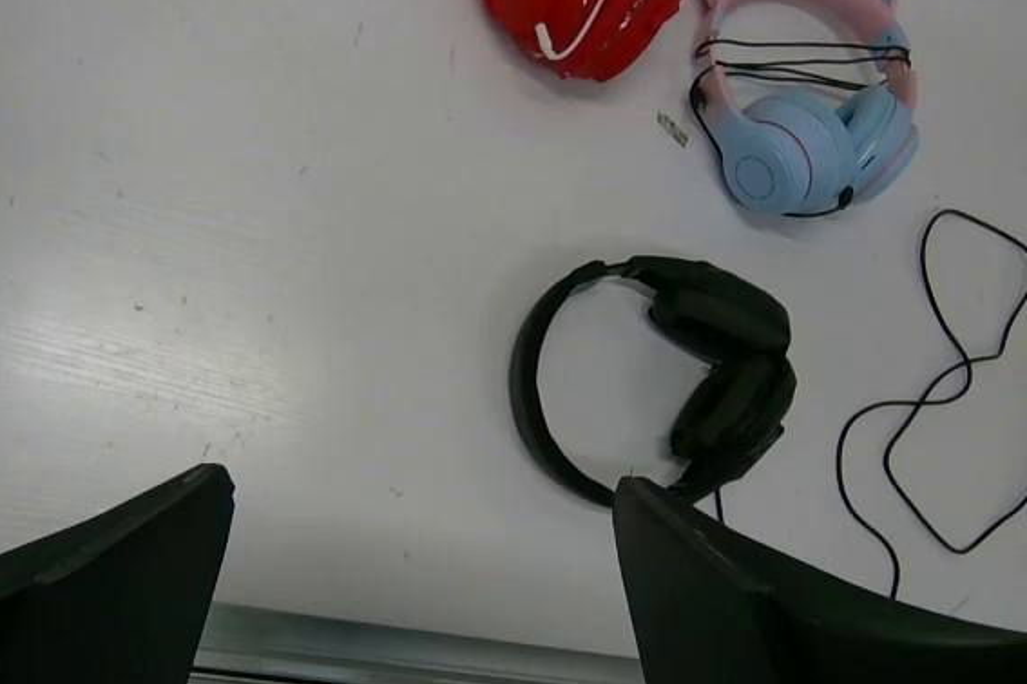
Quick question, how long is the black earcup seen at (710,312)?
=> 0.091 m
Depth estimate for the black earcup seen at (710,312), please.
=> 0.457 m
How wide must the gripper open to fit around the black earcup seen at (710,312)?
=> 0.058 m
